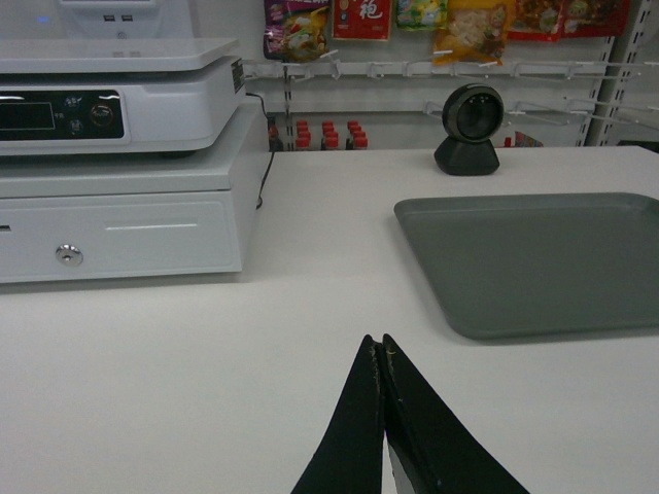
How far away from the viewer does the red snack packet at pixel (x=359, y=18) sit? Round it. 42 inches.
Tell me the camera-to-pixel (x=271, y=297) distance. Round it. 15 inches.
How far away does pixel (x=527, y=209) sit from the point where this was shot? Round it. 21 inches.
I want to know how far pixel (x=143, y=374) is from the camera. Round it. 12 inches.
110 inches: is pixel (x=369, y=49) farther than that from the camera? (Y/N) N.
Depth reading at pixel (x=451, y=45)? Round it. 44 inches.
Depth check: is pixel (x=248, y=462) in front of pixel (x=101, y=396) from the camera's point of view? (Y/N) Y.
